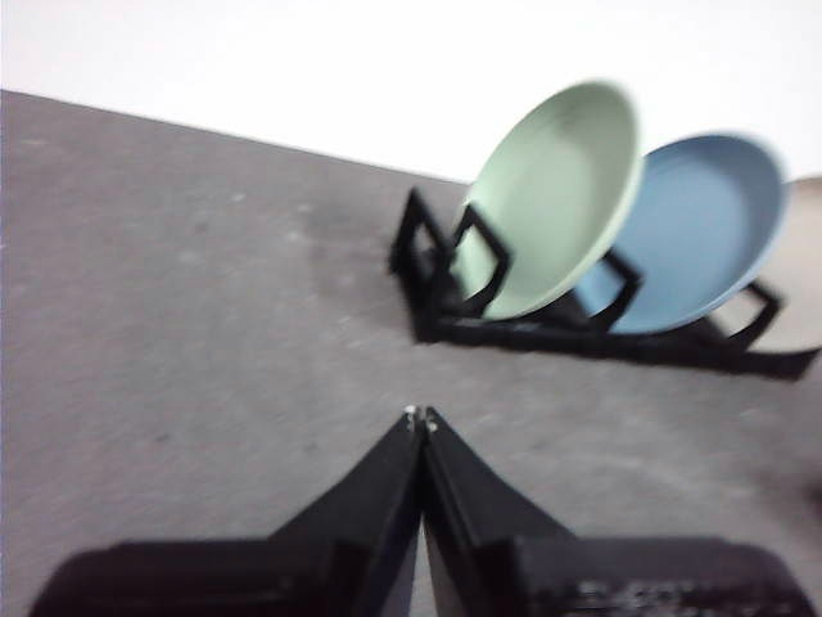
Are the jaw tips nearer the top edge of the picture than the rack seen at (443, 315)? no
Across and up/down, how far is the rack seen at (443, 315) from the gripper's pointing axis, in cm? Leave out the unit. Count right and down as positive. [2, 9]
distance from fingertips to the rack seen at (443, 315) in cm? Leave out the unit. 30
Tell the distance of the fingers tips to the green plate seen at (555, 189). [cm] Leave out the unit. 39
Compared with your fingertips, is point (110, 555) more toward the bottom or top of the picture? bottom
